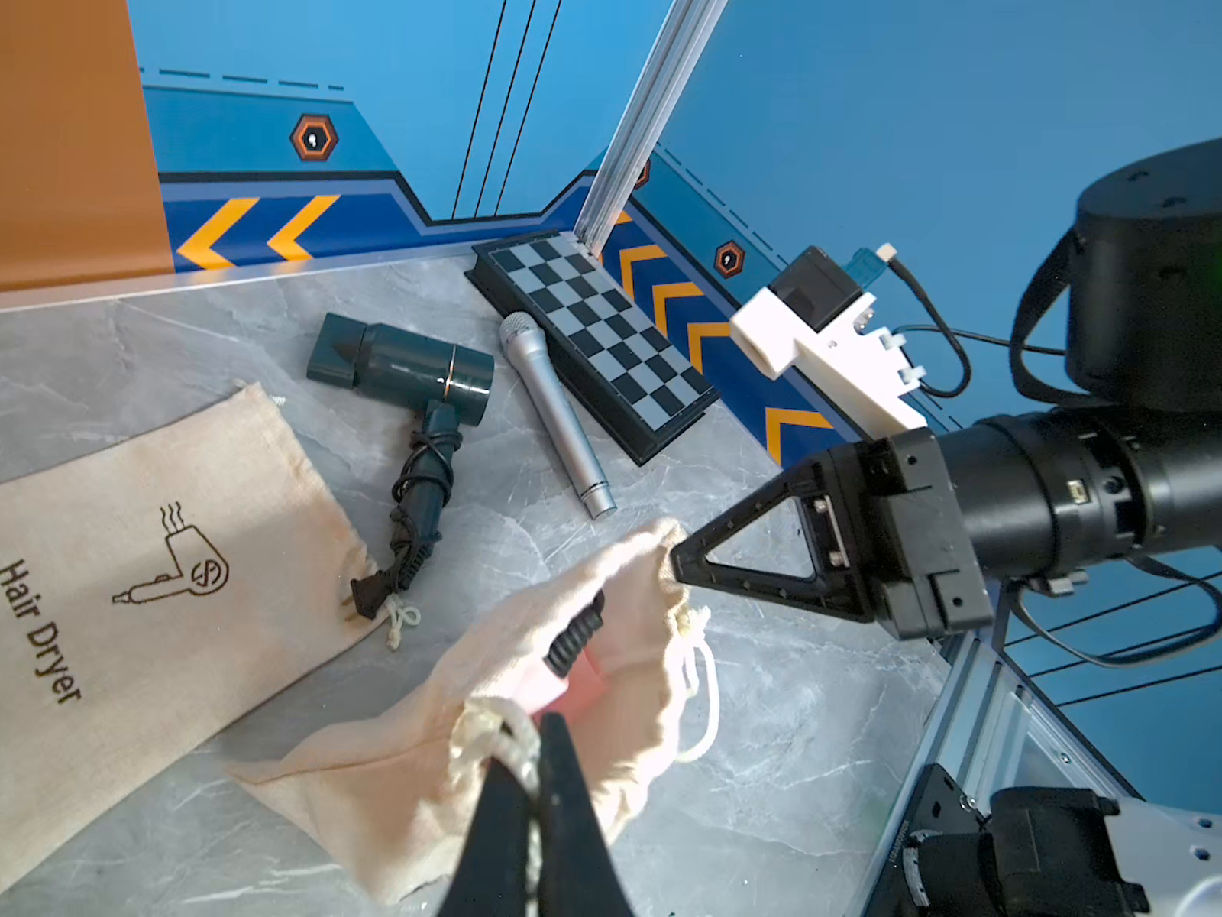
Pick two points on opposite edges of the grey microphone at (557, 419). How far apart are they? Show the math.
True size ≈ 23.0 cm
Opposite edges: (511, 313), (600, 517)
Size in pixels = √((600 − 511)² + (517 − 313)²) = 223 px
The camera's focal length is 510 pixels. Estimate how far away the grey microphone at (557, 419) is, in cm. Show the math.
Depth = focal length × true size / size in pixels = 510 × 23.0 / 223 = 52.6 cm
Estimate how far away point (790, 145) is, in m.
0.62
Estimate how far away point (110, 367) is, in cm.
41.0
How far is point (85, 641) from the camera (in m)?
0.31
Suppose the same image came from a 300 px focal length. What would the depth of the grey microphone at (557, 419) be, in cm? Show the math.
Depth = focal length × true size / size in pixels = 300 × 23.0 / 223 = 30.9 cm
